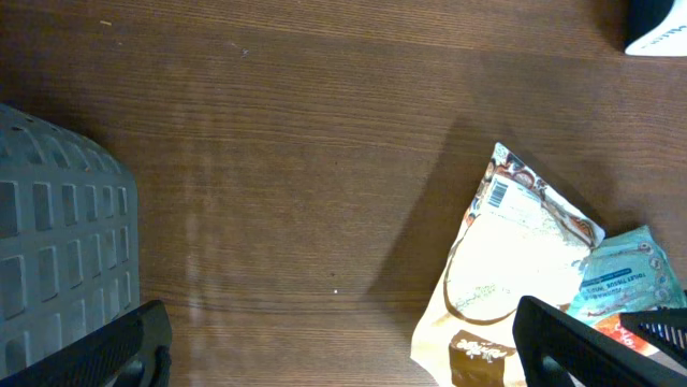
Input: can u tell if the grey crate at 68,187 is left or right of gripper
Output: Left.
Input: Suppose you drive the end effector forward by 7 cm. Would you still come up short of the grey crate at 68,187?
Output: Yes.
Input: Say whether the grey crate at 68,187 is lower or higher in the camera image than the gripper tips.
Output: Higher.
